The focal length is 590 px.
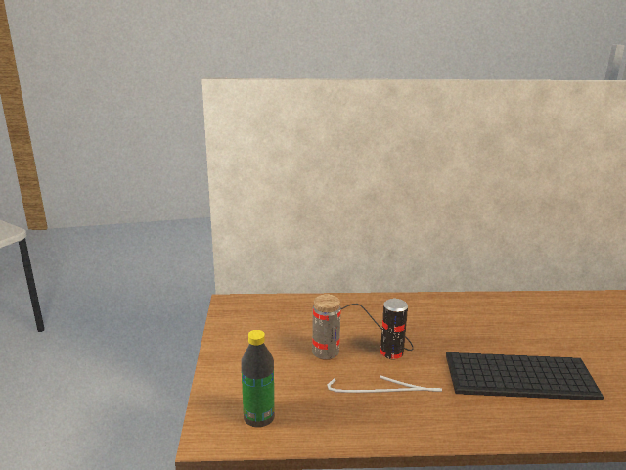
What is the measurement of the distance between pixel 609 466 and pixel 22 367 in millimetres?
2114

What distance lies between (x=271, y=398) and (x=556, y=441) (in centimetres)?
54.3

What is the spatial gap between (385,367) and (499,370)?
9.62 inches

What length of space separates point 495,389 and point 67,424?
147.9 cm

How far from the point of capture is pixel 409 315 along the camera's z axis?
1.496m

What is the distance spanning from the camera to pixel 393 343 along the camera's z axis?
4.280 feet

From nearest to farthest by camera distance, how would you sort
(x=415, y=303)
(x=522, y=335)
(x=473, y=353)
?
(x=473, y=353) → (x=522, y=335) → (x=415, y=303)

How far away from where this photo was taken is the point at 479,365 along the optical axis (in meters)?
1.290

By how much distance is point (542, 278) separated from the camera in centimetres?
178.0

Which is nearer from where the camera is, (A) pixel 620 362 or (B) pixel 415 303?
(A) pixel 620 362

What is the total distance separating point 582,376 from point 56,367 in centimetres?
188.4

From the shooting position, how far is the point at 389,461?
1.073 m

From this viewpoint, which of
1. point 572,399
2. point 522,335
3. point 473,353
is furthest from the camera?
point 522,335

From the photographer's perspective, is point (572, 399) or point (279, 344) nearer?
point (572, 399)

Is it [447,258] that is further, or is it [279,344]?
[447,258]

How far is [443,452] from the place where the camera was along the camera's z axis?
3.533 ft

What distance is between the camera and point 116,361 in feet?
7.589

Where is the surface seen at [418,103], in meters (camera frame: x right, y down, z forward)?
(0.276, -0.345, 1.539)

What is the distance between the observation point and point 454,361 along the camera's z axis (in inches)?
51.06

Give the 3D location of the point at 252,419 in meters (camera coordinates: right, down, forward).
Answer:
(-0.115, 0.352, 1.123)

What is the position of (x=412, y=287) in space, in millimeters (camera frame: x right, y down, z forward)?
(300, 158, 1773)

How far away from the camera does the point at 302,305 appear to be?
1.532 meters

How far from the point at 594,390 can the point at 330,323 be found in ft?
1.848
